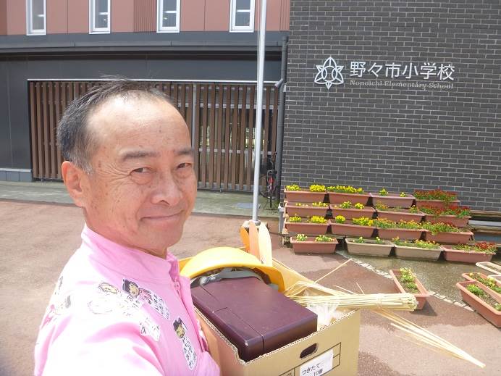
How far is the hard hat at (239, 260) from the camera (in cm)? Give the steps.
Edges: (180, 262), (282, 275)
Real size ~ 27.6 cm
Size in pixels = sqrt((282 - 180)**2 + (275 - 262)**2) = 103 px
Focal length ~ 360 px
Depth = focal length * real size / size in pixels = 360 * 27.6 / 103 = 96.5 cm
